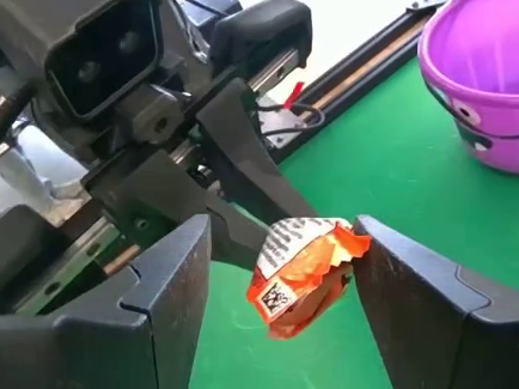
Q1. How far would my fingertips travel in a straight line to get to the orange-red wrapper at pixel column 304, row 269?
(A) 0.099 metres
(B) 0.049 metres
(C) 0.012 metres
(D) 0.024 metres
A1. C

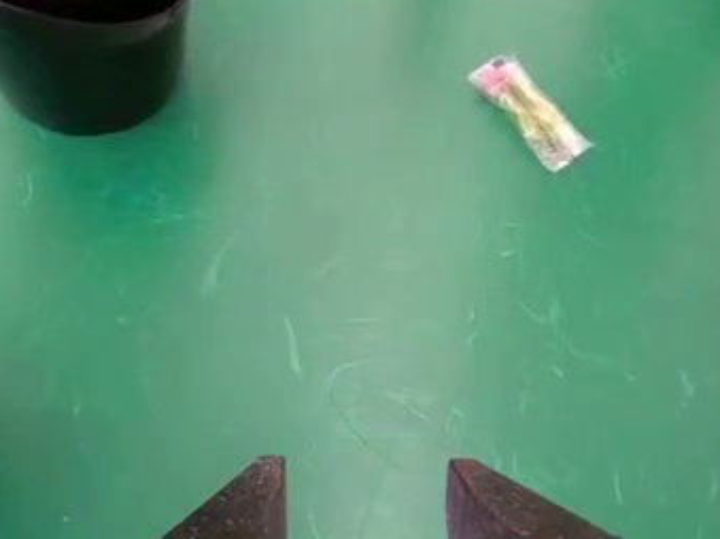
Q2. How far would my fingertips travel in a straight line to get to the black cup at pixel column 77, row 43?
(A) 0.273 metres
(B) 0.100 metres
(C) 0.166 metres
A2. A

